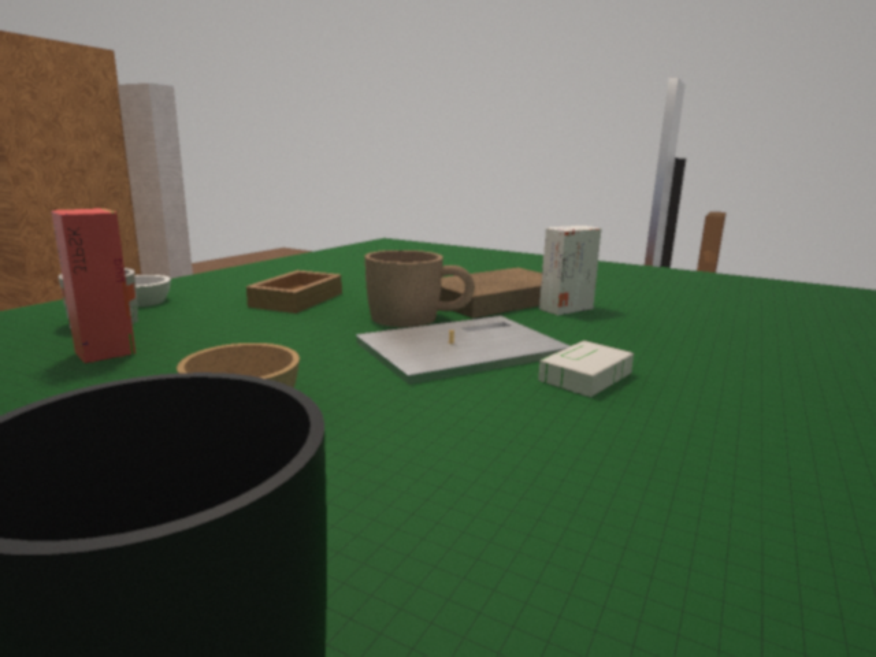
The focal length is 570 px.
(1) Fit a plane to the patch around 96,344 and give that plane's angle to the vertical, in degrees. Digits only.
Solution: 0
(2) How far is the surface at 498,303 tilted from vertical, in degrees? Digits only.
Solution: 0
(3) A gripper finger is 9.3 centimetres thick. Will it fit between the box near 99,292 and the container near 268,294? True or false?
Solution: True
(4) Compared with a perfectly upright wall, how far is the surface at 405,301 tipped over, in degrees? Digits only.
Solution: 6
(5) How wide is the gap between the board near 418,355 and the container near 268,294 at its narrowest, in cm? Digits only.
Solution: 12.2
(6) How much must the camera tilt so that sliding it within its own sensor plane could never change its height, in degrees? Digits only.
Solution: 73
